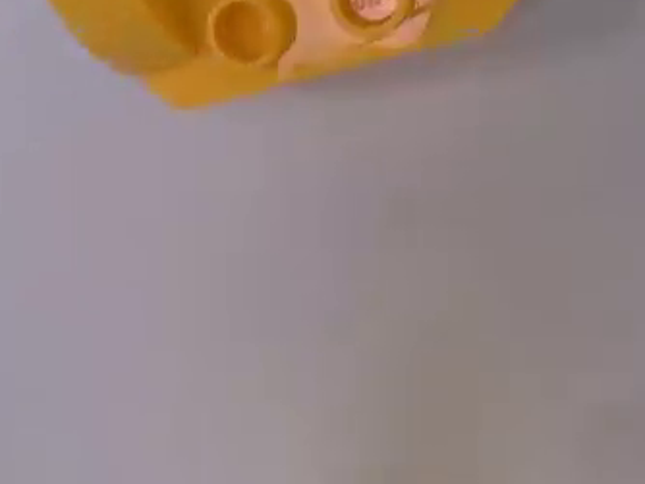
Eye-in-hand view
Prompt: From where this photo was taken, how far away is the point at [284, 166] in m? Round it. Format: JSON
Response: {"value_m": 0.13}

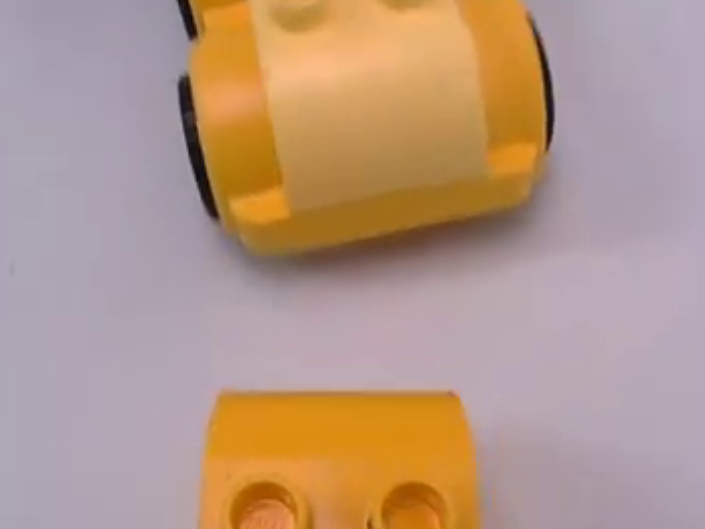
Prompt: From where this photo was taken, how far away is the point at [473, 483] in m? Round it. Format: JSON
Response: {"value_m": 0.09}

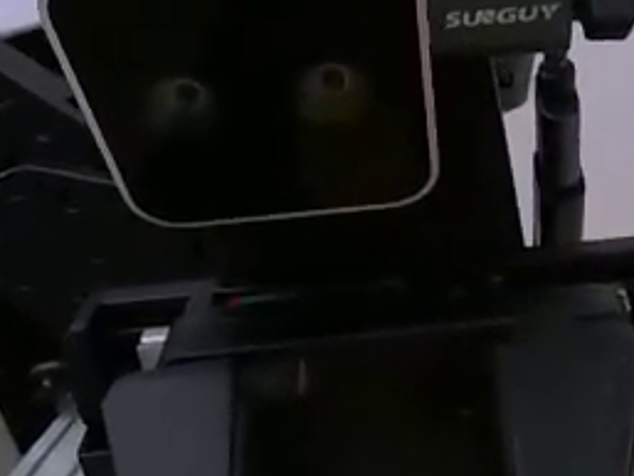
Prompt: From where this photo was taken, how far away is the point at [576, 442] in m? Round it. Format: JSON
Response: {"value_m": 0.12}

